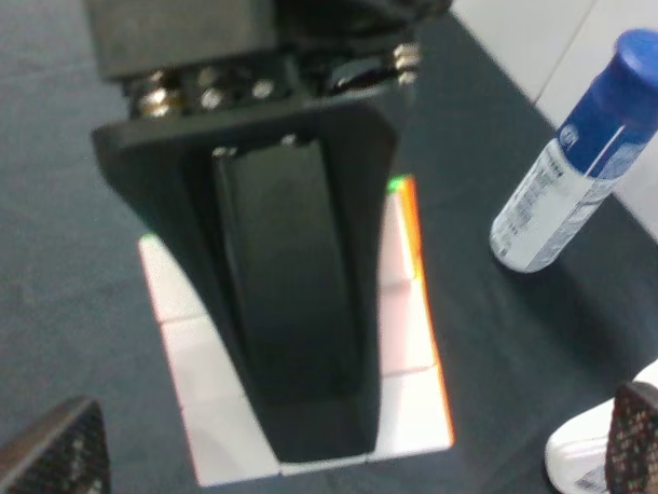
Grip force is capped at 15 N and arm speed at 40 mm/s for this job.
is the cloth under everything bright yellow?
No, it's dark grey or black.
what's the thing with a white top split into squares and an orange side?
A puzzle cube, like a Rubik's cube.
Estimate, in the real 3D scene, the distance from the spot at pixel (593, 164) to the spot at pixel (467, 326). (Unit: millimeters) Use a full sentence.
The distance separating the spot at pixel (593, 164) and the spot at pixel (467, 326) is roughly 128 millimeters.
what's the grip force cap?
15 N
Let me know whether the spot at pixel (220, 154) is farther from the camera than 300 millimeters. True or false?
False.
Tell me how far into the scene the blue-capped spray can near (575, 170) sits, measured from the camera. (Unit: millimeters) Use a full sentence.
The blue-capped spray can near (575, 170) has a depth from the camera of 374 millimeters.
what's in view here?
A white-topped puzzle cube, a black robot gripper part, a blue and white bottle or can, and a partly visible white object on a dark cloth.
